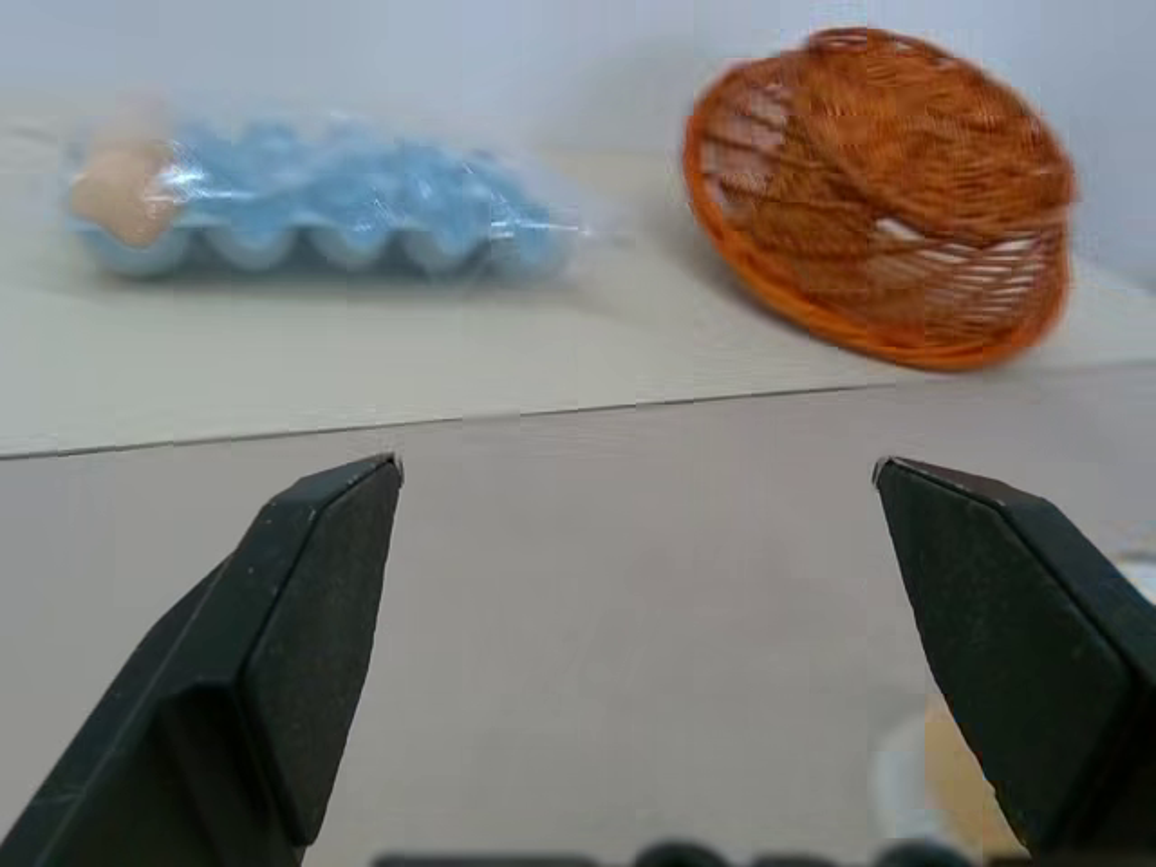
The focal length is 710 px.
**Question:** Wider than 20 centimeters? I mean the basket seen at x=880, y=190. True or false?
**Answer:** True

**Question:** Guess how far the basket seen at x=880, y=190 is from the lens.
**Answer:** 0.386 meters

